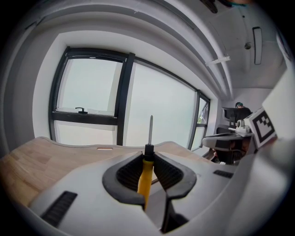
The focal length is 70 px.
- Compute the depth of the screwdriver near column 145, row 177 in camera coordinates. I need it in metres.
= 0.090
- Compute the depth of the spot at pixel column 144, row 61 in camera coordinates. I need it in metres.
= 0.853
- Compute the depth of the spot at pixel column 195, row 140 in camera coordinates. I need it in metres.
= 1.777
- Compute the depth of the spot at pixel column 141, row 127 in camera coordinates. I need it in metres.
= 1.016
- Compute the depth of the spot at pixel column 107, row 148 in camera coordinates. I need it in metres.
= 0.459
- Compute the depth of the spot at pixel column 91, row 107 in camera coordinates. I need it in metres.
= 0.703
